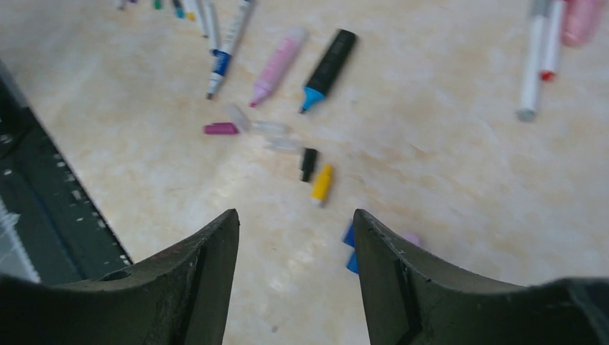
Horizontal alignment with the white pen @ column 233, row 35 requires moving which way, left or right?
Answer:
Left
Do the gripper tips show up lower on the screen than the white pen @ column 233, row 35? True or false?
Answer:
True
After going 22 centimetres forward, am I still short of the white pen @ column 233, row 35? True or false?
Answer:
True
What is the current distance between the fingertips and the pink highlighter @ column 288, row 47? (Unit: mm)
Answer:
249 millimetres
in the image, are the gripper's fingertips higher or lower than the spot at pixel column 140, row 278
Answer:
Higher
